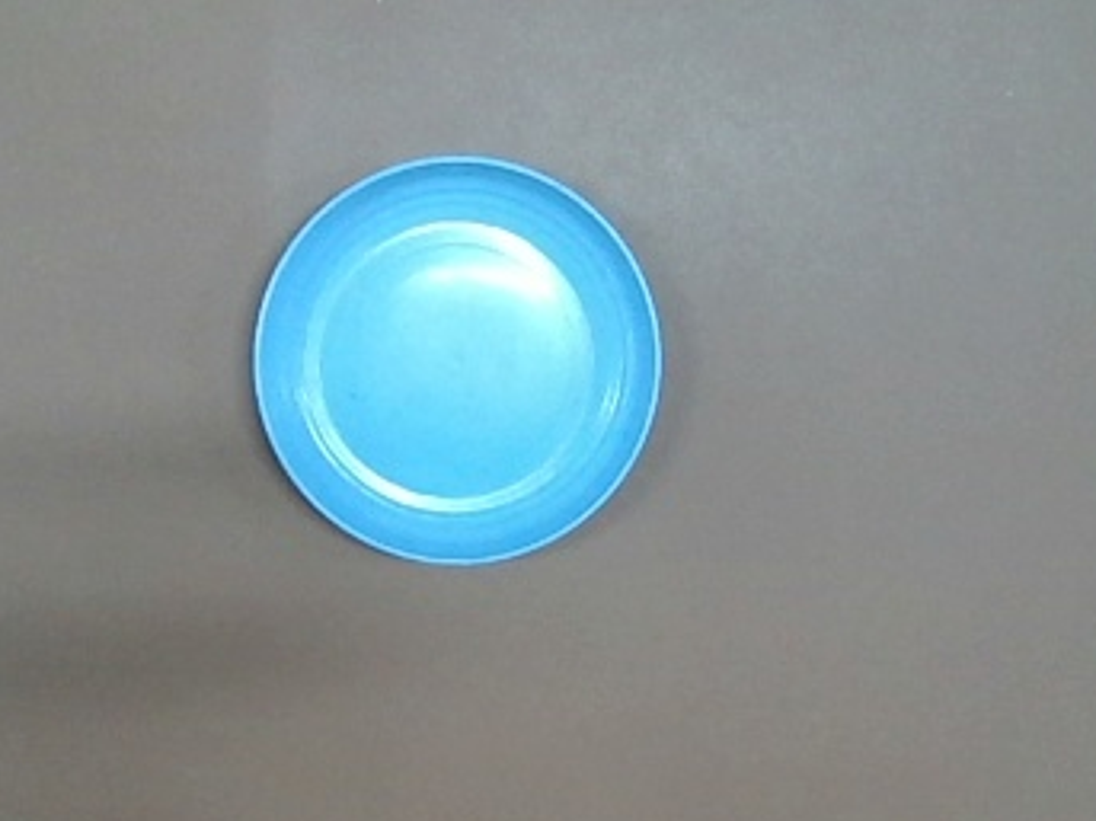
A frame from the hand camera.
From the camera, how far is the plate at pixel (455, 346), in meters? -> 0.611 meters
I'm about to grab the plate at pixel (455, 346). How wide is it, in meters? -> 0.195 meters
